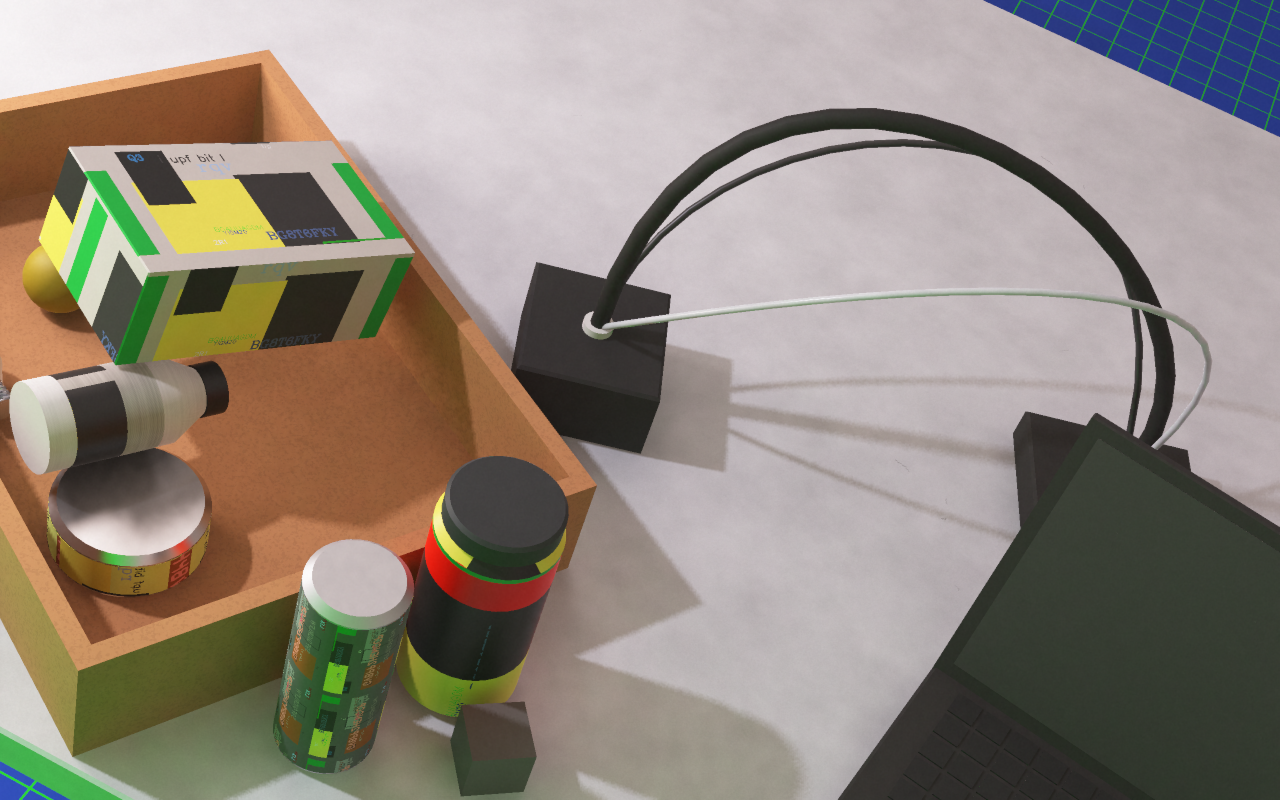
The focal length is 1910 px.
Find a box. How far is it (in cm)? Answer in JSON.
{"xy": [221, 247], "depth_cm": 101.6}
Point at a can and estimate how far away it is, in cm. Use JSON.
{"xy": [129, 523], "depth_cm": 101.0}
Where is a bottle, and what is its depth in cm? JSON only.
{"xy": [111, 410], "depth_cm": 100.0}
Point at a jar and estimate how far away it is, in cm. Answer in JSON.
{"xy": [482, 583], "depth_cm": 93.5}
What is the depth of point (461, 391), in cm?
113.5
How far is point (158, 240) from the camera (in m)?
1.00
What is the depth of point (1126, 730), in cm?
107.1
